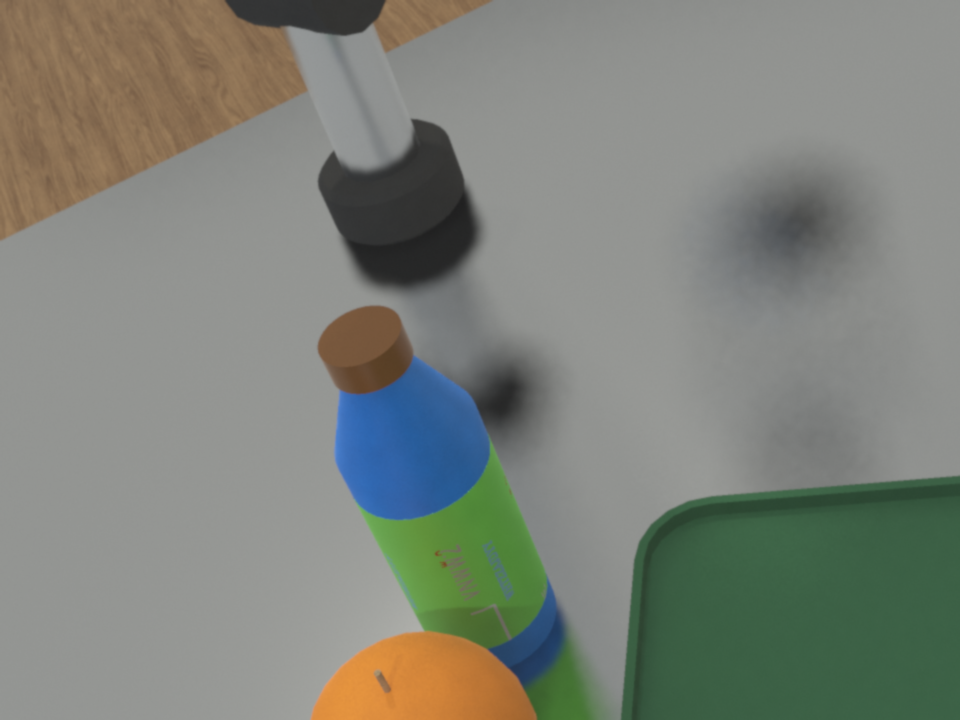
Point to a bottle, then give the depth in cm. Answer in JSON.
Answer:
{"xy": [434, 490], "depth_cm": 49.8}

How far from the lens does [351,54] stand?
2.409ft

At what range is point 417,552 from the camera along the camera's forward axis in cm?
51.8

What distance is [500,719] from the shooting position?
0.48 meters

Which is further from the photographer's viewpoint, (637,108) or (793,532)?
(637,108)

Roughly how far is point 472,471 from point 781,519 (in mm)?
144

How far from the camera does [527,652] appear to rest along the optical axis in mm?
565

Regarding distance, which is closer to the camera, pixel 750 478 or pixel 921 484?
pixel 921 484

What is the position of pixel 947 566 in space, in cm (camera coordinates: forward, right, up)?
(53.6, 17.5, -7.7)

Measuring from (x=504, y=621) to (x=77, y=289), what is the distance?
1.385 ft

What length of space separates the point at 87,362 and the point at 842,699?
46.9 cm

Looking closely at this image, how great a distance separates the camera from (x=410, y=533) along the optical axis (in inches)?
20.11

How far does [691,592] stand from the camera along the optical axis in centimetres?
56.2

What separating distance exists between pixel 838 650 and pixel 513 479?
172mm

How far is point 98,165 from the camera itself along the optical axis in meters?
2.82

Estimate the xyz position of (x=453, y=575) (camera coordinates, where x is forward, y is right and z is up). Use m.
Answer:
(0.526, -0.010, -0.079)

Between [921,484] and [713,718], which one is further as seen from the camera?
[921,484]

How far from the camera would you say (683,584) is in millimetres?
566
